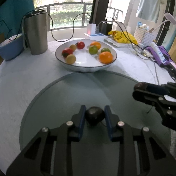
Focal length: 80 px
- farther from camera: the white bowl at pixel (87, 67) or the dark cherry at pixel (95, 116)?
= white bowl
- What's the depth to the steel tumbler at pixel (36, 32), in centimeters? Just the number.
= 18.1
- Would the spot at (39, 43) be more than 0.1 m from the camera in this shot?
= Yes.
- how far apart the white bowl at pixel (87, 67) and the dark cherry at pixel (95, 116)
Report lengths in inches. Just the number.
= 4.0
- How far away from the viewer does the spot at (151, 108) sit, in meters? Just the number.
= 0.142
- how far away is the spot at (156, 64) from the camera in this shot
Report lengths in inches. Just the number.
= 10.8
